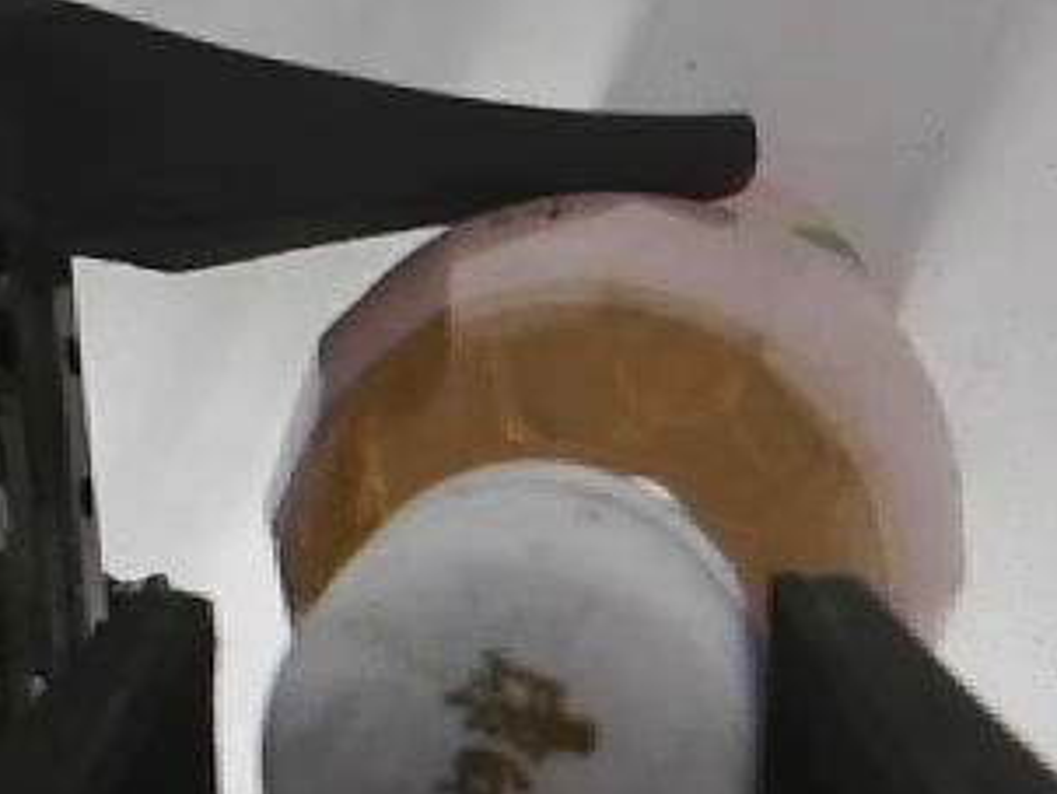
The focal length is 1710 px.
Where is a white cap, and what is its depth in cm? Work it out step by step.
Position in the image: (512, 715)
Edge pixels: (266, 724), (755, 753)
Apparent span = sqrt((755 - 266)**2 + (753 - 724)**2) = 490 px
True span ~ 2.9 cm
Distance from the camera = focal length * true span / apparent span = 1710 * 2.9 / 490 = 10.1 cm
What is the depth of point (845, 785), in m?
0.096
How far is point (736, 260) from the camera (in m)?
0.149
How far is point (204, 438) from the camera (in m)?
0.336
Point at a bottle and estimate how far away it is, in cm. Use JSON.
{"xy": [607, 414], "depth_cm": 13.5}
